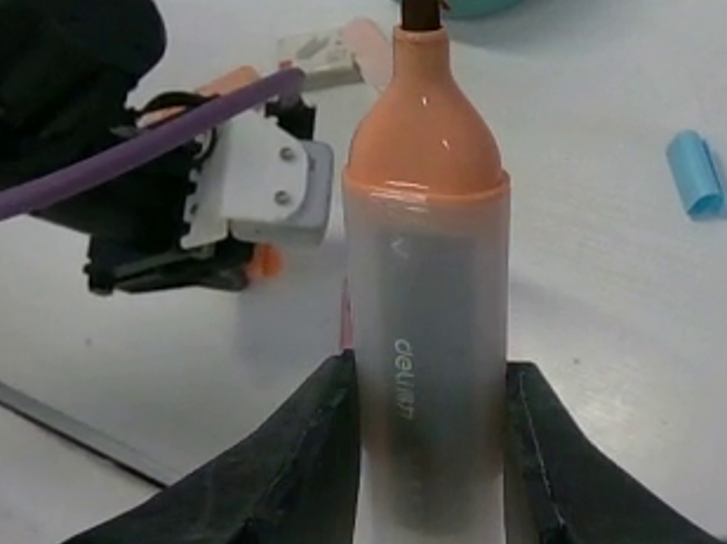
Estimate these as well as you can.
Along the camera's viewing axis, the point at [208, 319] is 22 inches out.
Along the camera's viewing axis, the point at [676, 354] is 17 inches out.
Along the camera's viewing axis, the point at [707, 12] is 19 inches out.
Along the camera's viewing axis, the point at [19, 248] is 25 inches out.
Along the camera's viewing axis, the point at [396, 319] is 5 inches out.
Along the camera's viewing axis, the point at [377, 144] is 5 inches out.
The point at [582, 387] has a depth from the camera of 18 inches.
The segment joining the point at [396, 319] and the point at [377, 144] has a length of 1 inch.
